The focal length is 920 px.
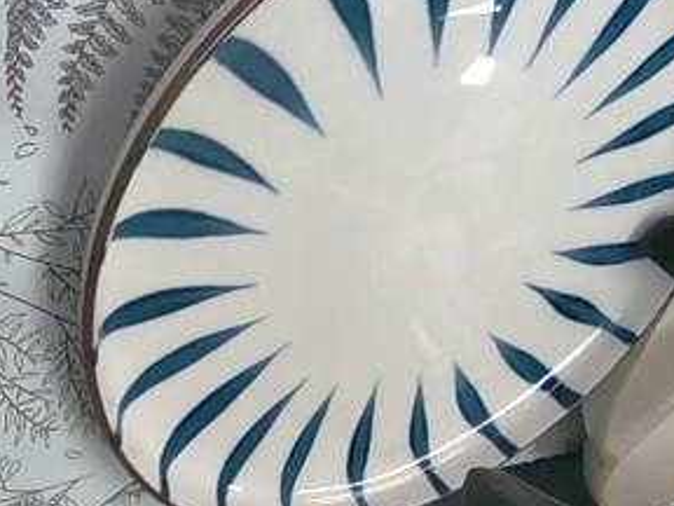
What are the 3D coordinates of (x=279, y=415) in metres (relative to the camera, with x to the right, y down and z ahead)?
(-0.017, 0.048, 0.271)

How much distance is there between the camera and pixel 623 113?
10.95 inches

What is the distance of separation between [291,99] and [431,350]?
112 millimetres

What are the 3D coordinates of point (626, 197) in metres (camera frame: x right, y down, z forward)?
(0.086, -0.016, 0.298)

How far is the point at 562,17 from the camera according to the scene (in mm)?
247

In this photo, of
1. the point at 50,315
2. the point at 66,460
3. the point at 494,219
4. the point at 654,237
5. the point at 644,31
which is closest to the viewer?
the point at 50,315

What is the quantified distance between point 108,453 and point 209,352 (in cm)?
4.1

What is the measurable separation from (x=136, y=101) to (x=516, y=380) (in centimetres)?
17.7

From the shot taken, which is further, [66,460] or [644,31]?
[644,31]

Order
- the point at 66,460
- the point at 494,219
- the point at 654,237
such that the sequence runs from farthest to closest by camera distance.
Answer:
the point at 654,237 → the point at 494,219 → the point at 66,460

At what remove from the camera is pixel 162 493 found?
245mm

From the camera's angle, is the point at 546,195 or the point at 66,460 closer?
the point at 66,460

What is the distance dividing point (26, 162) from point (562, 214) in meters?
0.168

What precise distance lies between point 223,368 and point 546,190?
0.361 ft

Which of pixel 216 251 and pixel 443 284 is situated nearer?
pixel 216 251

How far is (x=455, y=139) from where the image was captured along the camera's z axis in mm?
259

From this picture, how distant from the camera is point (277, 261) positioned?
0.245 m

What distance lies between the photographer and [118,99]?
0.201 meters

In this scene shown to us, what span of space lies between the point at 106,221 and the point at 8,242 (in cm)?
2.4

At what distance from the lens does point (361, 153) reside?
243 mm

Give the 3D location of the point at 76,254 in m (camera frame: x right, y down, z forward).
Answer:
(-0.061, 0.000, 0.210)

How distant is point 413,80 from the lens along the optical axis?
0.237 m

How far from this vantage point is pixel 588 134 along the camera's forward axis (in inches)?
10.98
